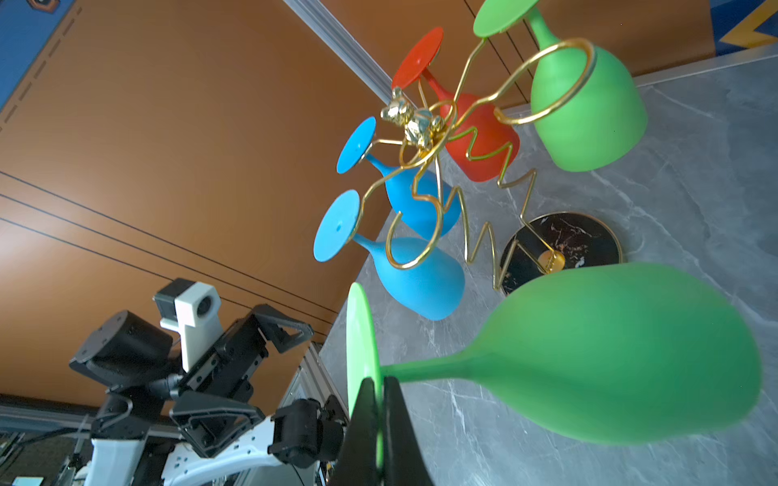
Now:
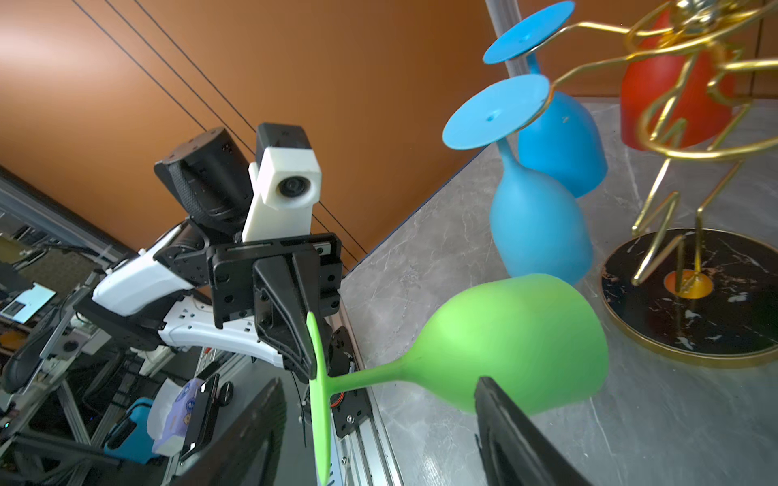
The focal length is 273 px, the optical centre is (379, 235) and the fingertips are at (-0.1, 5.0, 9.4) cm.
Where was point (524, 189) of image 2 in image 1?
[389, 259]
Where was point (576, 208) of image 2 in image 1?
[437, 252]
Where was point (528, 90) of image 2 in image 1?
[350, 205]
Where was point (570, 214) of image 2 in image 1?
[428, 262]
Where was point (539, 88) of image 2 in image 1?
[355, 203]
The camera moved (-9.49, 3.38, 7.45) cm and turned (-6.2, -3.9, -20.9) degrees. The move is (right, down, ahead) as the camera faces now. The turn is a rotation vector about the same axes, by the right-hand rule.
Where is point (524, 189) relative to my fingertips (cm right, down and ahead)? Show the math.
Same point in image 1: (389, 259)
Lens distortion: small
With the camera's turn undone = (389, 259) rotated by (6.2, 3.9, 20.9) degrees = (403, 235)
Disparity in x = 403 - 524 = -121 px
Pixels from centre = 403 - 379 = 24 px
Depth = (focal length * move right - pixels from centre * move ahead) / disparity = (273 * (-9.49) - 24 * 7.45) / (-121) = (-2590.77 - 178.8) / (-121) = -2769.57 / (-121) = 22.9 cm
Right of the camera ~ 12.2 cm
Down from the camera ~ -3.6 cm
From the fingertips = (right, down, depth) - fingertips = (12.2, -3.6, 22.9) - (-0.1, 5.0, 9.4) = (12.3, -8.6, 13.5) cm
Between the fingers? no
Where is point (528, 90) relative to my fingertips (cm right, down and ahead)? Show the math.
Same point in image 1: (350, 205)
Lens distortion: small
With the camera's turn undone = (350, 205) rotated by (6.2, 3.9, 20.9) degrees = (386, 170)
Disparity in x = 386 - 528 = -142 px
Pixels from centre = 386 - 379 = 7 px
Depth = (focal length * move right - pixels from centre * move ahead) / disparity = (273 * (-9.49) - 7 * 7.45) / (-142) = (-2590.77 - 52.15) / (-142) = -2642.92 / (-142) = 18.6 cm
Right of the camera ~ 10.2 cm
Down from the camera ~ -9.3 cm
From the fingertips = (right, down, depth) - fingertips = (10.2, -9.3, 18.6) - (-0.1, 5.0, 9.4) = (10.3, -14.3, 9.2) cm
Between the fingers? no
